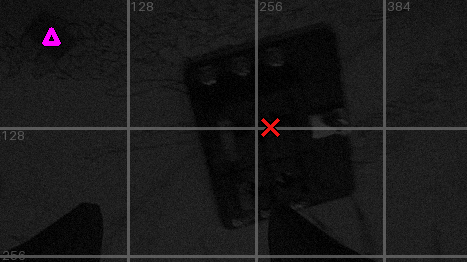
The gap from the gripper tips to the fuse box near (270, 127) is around 3.1 inches.
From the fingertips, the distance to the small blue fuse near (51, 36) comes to 3.9 inches.
